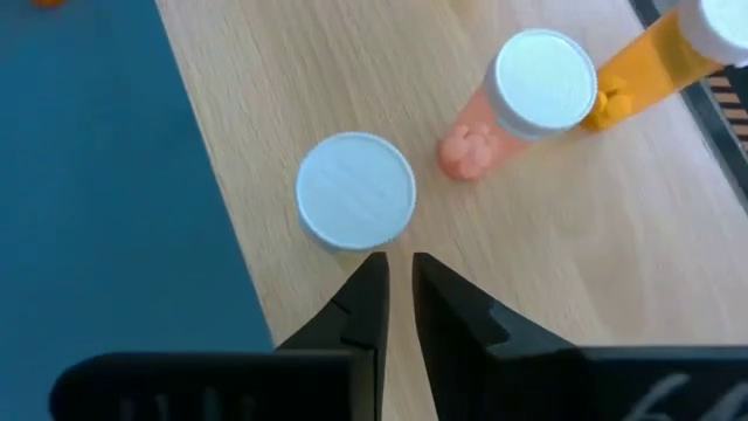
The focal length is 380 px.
Which of the pale pink bottle at (540, 81) and the orange bottle at (655, 64) is at the greater distance from the camera? The orange bottle sits farther back.
The white-capped bottle at (355, 191) width? (Unit: millimeters) A rough figure will do. Something like 26 mm.
